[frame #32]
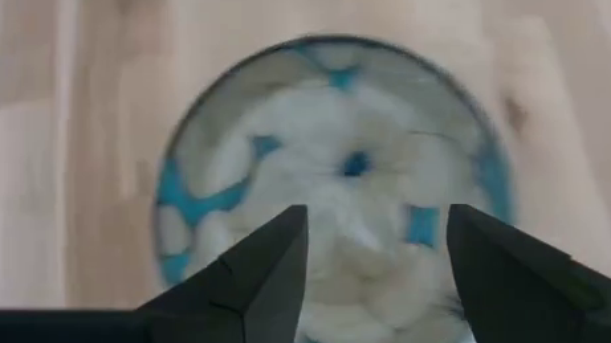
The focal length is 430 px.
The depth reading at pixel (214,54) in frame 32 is 308mm.
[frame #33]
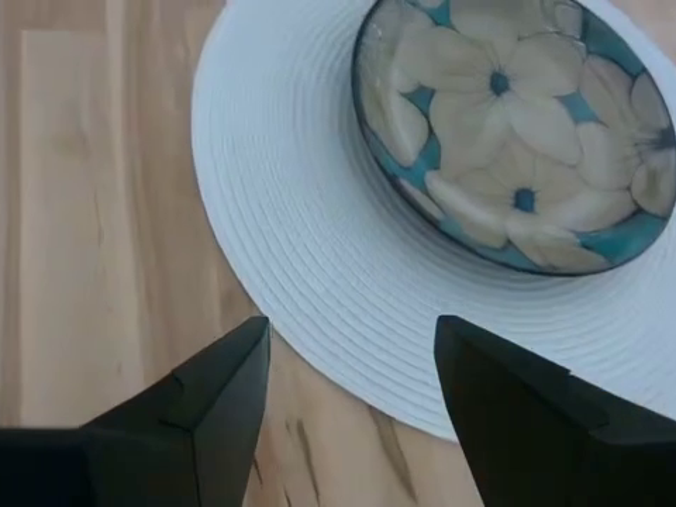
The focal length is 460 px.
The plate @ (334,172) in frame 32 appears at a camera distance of 271mm.
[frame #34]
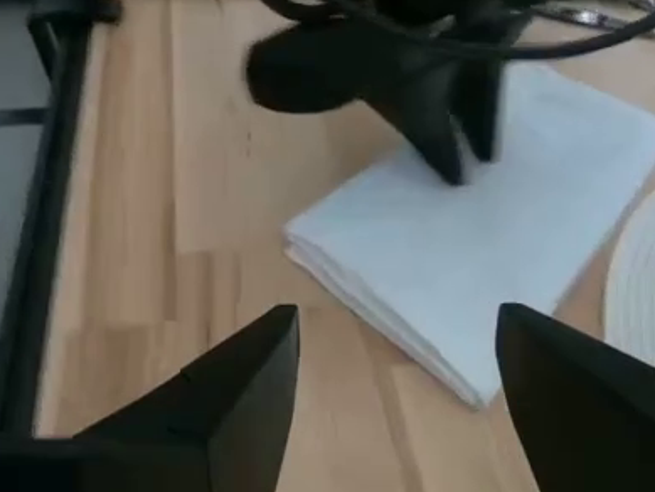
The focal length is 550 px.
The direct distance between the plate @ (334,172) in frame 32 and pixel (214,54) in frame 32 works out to 124mm.
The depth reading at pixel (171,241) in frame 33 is 221mm.
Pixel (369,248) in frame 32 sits 257mm from the camera.
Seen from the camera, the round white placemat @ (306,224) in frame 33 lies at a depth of 242mm.
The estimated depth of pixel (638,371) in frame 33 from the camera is 267mm.
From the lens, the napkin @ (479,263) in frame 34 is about 270mm away.
